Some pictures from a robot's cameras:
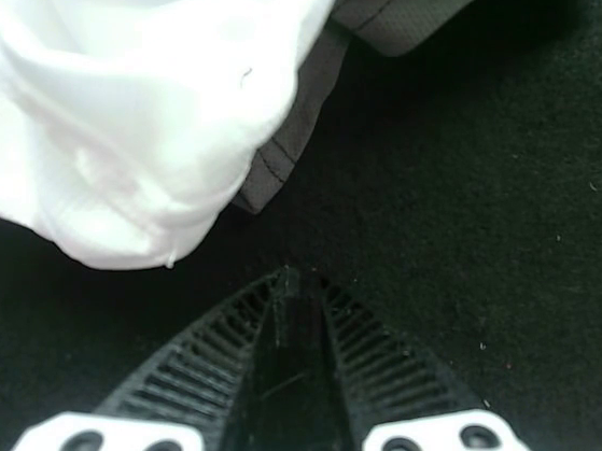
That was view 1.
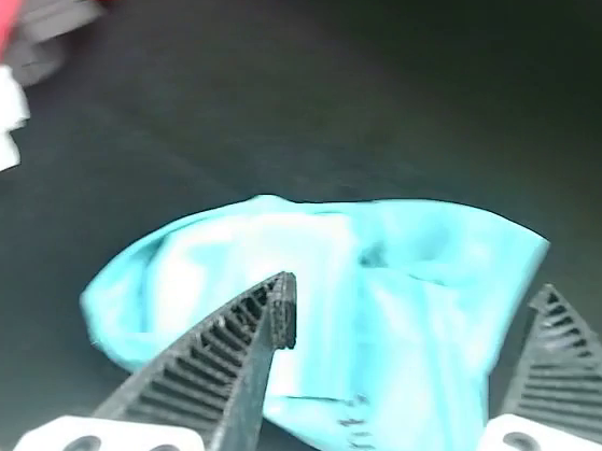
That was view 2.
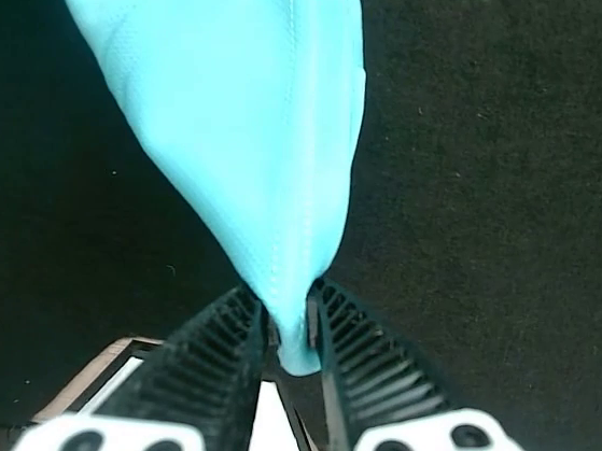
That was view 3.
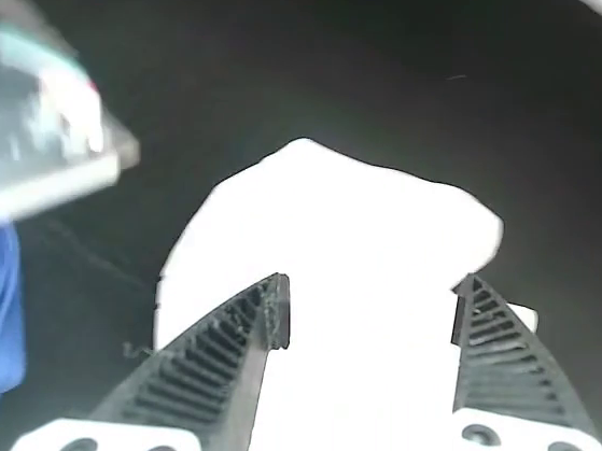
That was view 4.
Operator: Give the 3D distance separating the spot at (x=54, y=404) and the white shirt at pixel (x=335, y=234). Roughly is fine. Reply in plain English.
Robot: Close to 7 inches.
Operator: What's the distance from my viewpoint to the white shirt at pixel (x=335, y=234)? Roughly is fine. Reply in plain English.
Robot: Roughly 11 inches from the viewpoint.
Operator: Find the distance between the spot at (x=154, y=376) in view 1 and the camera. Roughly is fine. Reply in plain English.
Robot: Its depth is about 4 inches.
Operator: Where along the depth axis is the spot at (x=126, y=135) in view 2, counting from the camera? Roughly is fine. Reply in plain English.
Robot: Depth: 14 inches.
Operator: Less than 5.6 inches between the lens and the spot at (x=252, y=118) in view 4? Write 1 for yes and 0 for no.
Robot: 0
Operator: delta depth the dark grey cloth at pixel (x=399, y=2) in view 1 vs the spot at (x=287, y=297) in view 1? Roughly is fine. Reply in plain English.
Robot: Around 1 inch, I think.
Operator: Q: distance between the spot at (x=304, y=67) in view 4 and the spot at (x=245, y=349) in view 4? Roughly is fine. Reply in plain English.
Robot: About 9 inches, straight-line.
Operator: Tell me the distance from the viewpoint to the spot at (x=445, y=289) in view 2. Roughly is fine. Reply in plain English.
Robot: Roughly 12 inches from the viewpoint.
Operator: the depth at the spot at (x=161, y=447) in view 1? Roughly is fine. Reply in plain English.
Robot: The camera is 3 inches from the spot at (x=161, y=447) in view 1.
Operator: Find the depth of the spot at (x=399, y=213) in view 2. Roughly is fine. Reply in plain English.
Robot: The spot at (x=399, y=213) in view 2 sits about 13 inches away.
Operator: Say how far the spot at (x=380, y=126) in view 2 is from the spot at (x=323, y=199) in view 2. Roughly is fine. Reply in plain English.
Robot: Roughly 3 inches in a straight line.
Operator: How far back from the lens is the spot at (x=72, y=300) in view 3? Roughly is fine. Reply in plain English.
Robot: Roughly 9 inches from the viewpoint.
